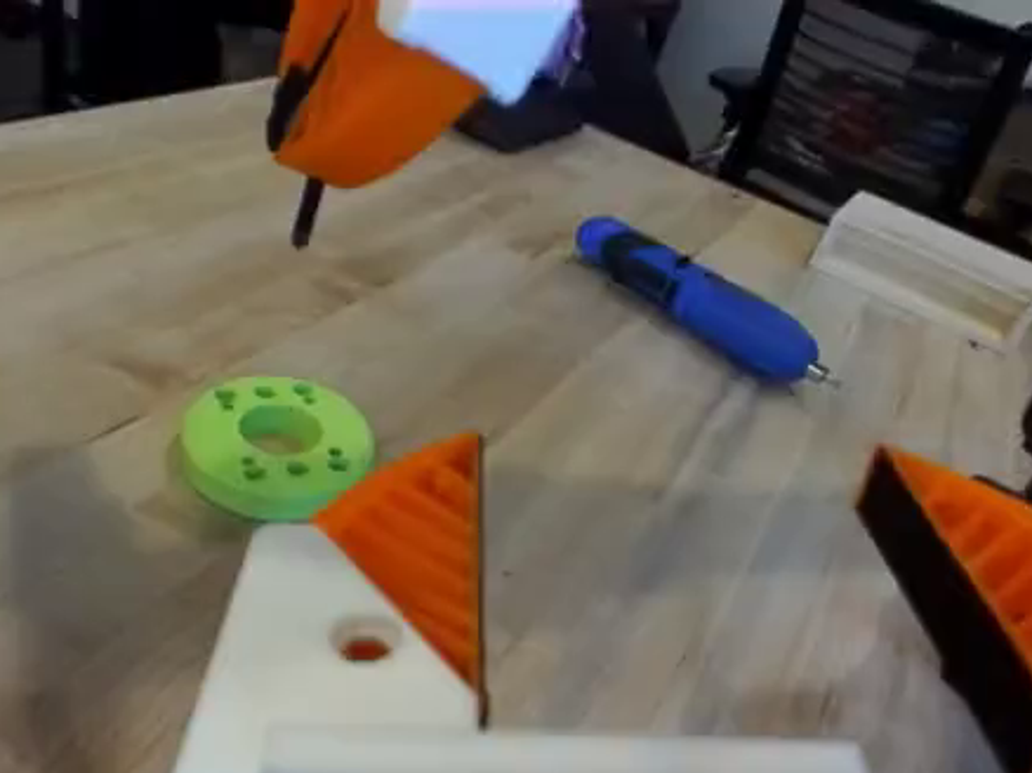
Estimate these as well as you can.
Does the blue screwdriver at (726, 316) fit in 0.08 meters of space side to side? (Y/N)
Y
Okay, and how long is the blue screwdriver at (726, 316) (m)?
0.215
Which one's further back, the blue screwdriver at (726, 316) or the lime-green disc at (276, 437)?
blue screwdriver
